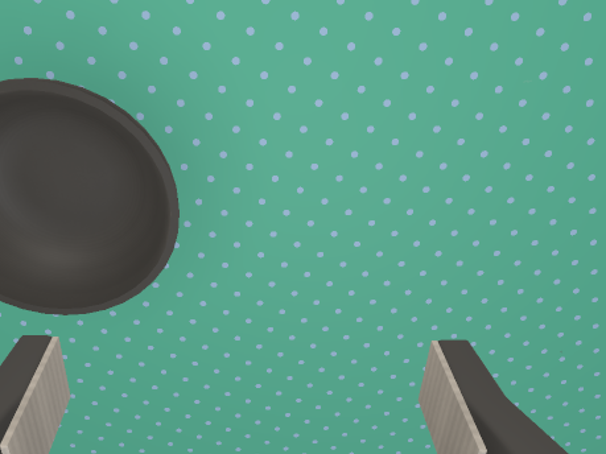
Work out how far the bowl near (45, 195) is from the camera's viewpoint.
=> It's roughly 19.7 centimetres from the lens.
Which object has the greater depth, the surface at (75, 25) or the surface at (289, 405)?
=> I think the surface at (289, 405).
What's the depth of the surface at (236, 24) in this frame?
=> 17.9 centimetres, roughly.
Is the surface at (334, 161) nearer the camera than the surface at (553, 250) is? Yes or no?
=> Yes
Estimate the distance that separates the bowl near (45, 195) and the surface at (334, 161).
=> Roughly 11.3 centimetres.
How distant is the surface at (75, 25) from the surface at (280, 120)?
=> Around 7.9 centimetres.
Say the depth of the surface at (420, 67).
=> 19.4 centimetres from the camera.
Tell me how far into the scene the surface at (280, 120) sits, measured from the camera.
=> About 19.7 centimetres.
